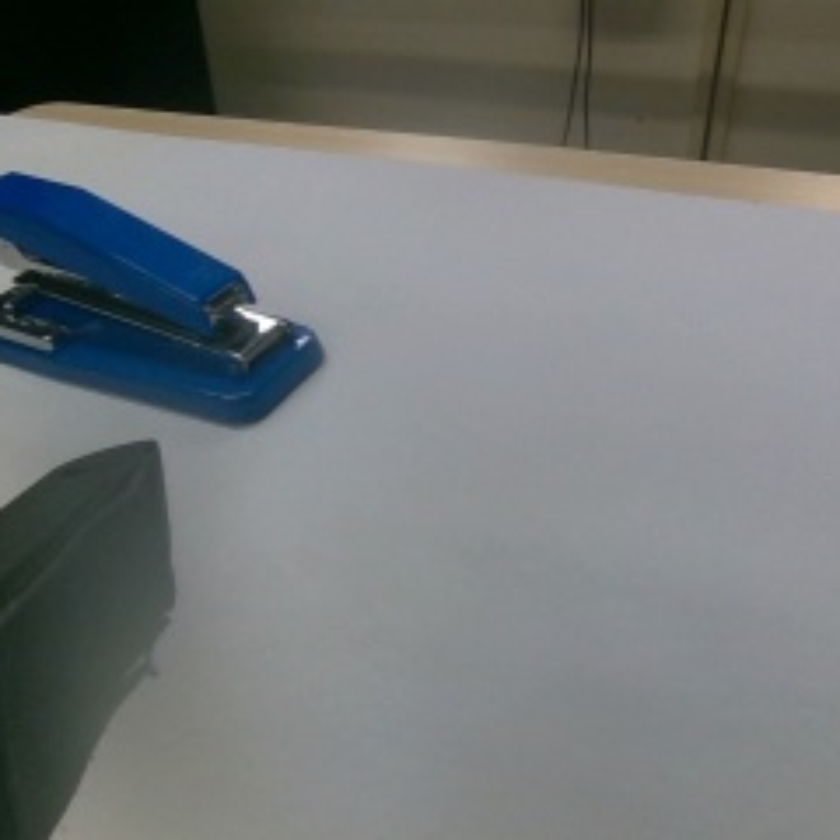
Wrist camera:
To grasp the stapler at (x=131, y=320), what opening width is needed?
6 cm

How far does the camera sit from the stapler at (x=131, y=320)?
26 cm

